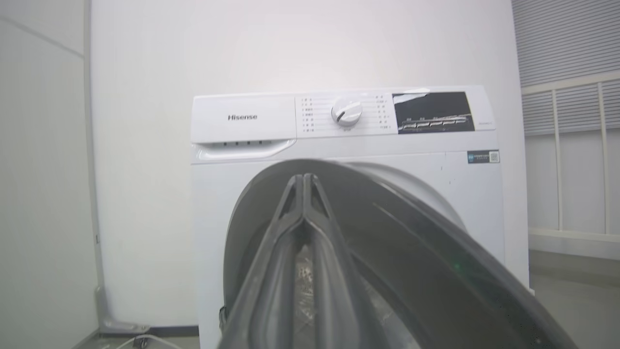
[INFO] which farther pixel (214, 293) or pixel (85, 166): Pixel (85, 166)
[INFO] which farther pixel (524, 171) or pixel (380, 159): Pixel (524, 171)
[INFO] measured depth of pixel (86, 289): 95.3 centimeters
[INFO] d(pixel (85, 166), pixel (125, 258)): 43.0 centimeters
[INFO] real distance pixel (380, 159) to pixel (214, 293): 40.0 centimeters
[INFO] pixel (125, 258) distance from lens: 101.5 centimeters
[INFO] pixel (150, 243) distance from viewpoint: 101.8 centimeters
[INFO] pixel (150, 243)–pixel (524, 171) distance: 175.0 centimeters
